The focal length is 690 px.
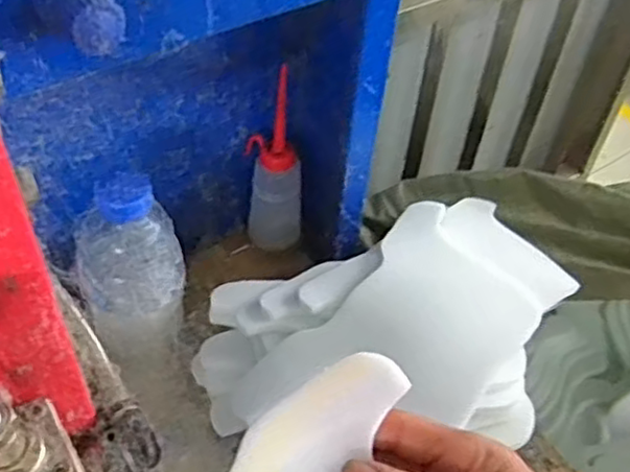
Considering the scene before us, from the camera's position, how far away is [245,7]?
16.36 inches

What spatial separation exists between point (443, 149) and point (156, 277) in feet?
1.718

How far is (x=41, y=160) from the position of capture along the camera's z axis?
0.516 m

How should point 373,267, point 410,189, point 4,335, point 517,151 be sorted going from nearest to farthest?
point 4,335 → point 373,267 → point 410,189 → point 517,151

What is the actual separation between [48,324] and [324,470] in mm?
171

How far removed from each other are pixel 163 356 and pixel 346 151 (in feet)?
0.753

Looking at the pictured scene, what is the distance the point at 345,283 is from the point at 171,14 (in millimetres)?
252

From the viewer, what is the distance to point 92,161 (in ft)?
1.798

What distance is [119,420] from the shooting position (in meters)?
0.239

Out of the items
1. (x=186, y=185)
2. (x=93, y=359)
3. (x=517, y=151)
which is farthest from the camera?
(x=517, y=151)

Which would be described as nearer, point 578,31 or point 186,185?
point 186,185

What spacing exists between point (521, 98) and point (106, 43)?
740 mm

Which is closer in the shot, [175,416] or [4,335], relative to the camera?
[4,335]

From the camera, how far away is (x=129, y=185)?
489 mm

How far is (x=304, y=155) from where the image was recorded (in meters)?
0.661

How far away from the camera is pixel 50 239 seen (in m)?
0.558

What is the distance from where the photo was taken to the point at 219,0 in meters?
0.401

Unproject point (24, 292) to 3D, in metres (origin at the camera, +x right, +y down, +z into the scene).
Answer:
(-0.081, 0.016, 0.185)

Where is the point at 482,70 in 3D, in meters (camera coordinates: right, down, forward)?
(0.193, -0.196, 0.864)

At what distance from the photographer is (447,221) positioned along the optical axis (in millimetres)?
629

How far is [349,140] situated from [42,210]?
9.98 inches

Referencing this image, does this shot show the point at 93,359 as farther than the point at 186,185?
No

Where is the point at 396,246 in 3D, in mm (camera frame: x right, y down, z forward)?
(63, 9, 582)
